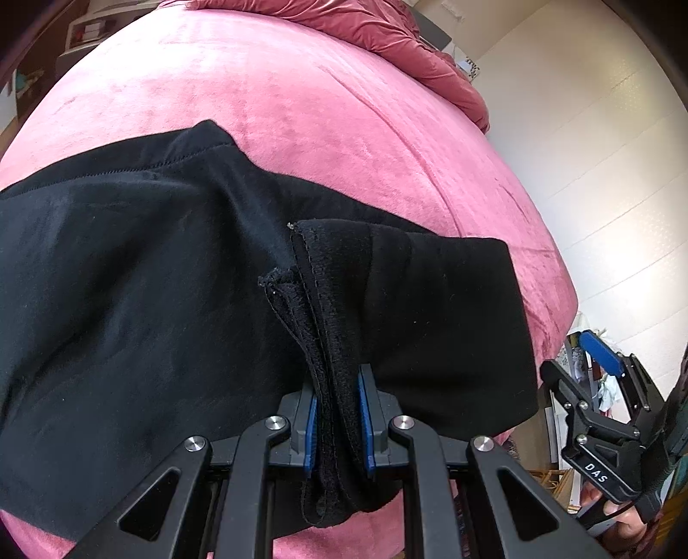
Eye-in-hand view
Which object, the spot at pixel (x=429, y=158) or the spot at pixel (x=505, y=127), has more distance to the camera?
The spot at pixel (x=505, y=127) is the farther one.
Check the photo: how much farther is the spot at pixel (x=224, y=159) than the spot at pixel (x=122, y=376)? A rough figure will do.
I'd say 5 centimetres.
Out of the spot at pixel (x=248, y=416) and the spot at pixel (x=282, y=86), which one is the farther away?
The spot at pixel (x=282, y=86) is further.
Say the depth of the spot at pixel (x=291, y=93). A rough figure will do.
The depth is 26 centimetres.
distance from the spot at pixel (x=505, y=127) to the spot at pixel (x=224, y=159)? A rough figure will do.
Looks like 227 centimetres.
